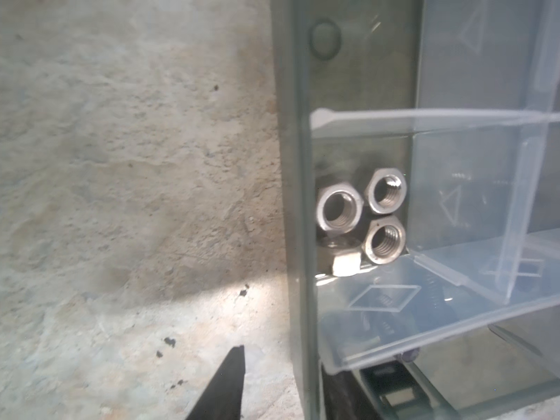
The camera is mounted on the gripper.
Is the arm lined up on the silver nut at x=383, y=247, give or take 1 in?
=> No.
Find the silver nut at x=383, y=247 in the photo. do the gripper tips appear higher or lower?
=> Lower.
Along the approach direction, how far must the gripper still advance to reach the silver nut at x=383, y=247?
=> 0.049 m.
